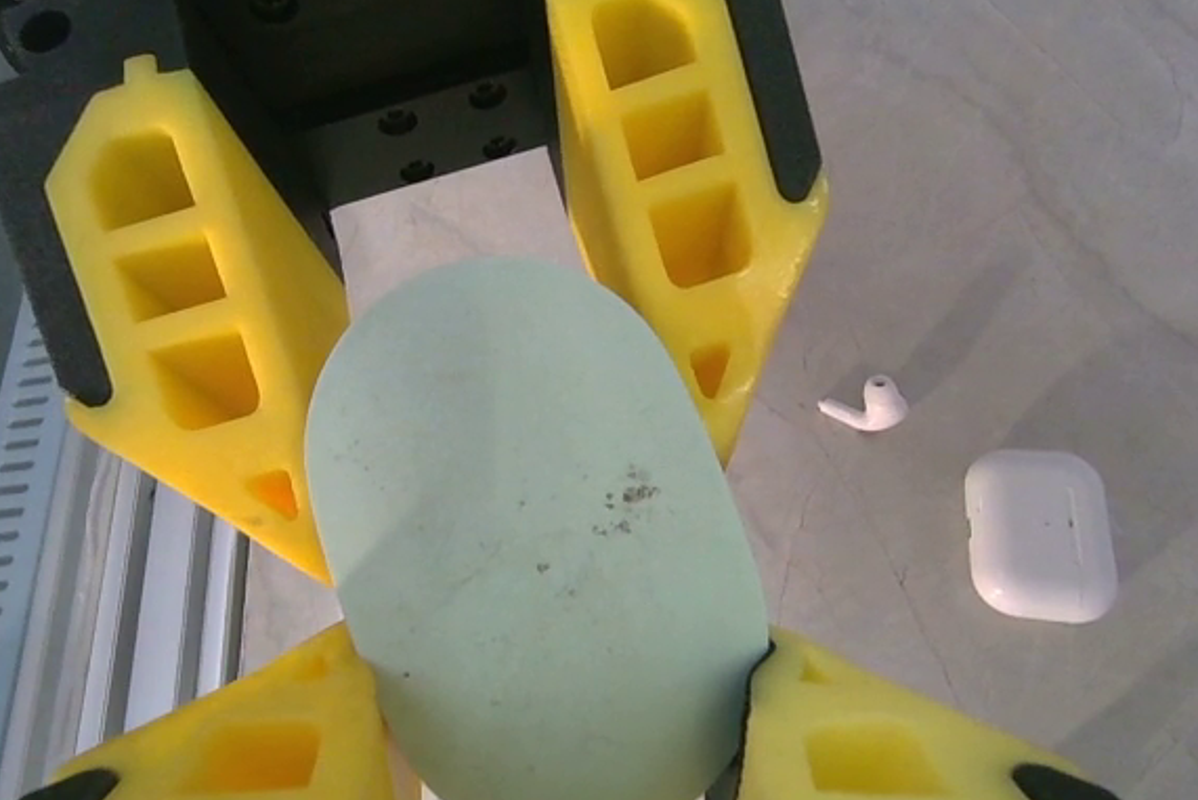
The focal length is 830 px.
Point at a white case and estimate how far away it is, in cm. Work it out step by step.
Position in the image: (1041, 534)
Opposite edges: (1041, 450), (1041, 620)
Size in pixels = 620 - 450 = 170 px
Actual size: about 5.9 cm
Depth = focal length * actual size / size in pixels = 830 * 5.9 / 170 = 28.8 cm
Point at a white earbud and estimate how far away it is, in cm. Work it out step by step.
Position in the image: (878, 408)
Opposite edges: (841, 421), (900, 393)
Size in pixels = sqrt((900 - 841)^2 + (421 - 393)^2) = 65 px
Actual size: about 2.4 cm
Depth = focal length * actual size / size in pixels = 830 * 2.4 / 65 = 30.6 cm
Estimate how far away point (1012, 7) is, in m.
0.405
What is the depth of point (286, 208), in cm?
11.5
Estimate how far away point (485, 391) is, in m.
0.083
